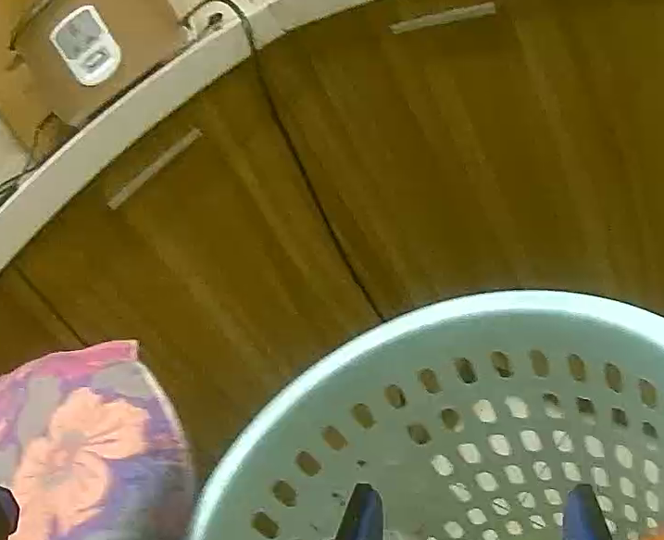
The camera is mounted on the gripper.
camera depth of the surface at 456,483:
0.334 metres
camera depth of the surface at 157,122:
0.653 metres
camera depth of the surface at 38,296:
0.605 metres
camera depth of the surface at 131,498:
0.233 metres
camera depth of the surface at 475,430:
0.309 metres
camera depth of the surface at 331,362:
0.299 metres
